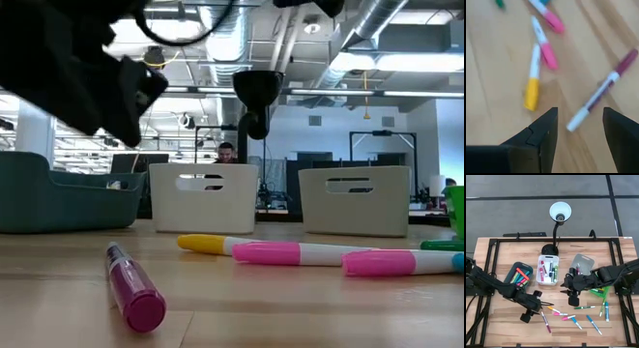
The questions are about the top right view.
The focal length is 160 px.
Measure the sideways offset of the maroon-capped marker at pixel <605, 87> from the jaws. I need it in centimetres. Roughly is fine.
right 4 centimetres
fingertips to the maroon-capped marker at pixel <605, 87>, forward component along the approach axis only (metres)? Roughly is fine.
~0.08 metres
